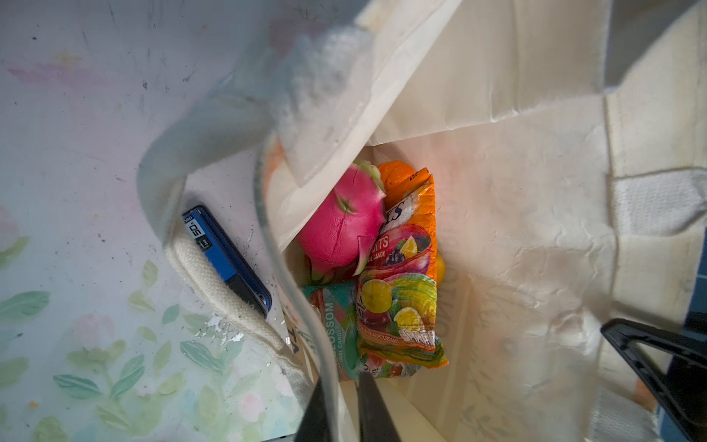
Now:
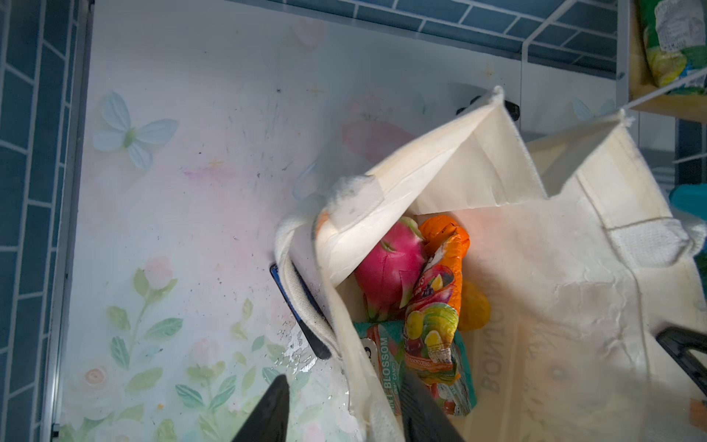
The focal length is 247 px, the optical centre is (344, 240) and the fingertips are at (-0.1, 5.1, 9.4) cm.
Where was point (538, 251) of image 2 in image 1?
[510, 205]
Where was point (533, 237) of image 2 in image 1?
[510, 187]
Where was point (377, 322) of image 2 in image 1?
[321, 285]
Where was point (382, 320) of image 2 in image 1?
[327, 282]
